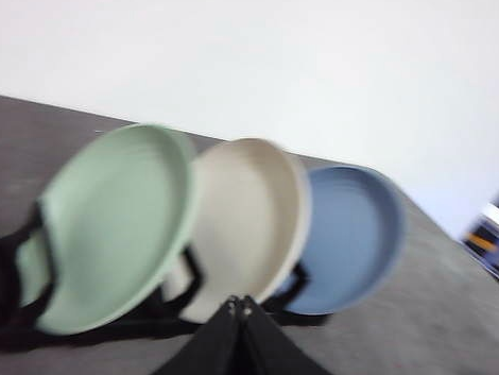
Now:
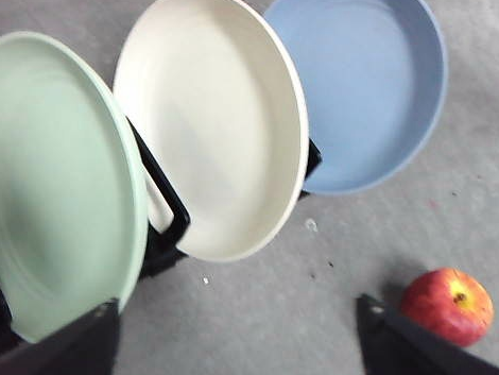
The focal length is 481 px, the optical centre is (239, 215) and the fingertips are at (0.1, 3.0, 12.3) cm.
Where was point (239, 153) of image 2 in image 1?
[250, 247]
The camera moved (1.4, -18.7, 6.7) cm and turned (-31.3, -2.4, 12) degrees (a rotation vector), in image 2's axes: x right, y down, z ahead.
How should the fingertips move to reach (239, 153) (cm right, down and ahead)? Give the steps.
Match in image 1: (250, 247)
Lens distortion: small
Without the rotation = (250, 247) rotated by (31.3, 2.4, -12) degrees = (250, -39)
Parallax in y = -39 - 153 = -192 px
Pixels from centre = -39 - 215 = -254 px
Depth = (focal length * move down - pixels from centre * move ahead) / parallax = (481 * (-18.7) - (-254) * 6.7) / (-192) = (-8994.7 - (-1701.8)) / (-192) = -7292.9 / (-192) = 38.0 cm
Right of the camera = (x - centre x) * depth / focal length = (239 - 239) * 38.0 / 481 = 0.0 cm
Down from the camera = (y - centre y) * depth / focal length = (153 - 215) * 38.0 / 481 = -4.9 cm
Offset = (right, down, depth) - fingertips = (0.0, -4.9, 38.0) - (0.1, 3.0, 12.3) = (-0.1, -7.9, 25.7) cm
Would the fingertips close on that exact spot? no
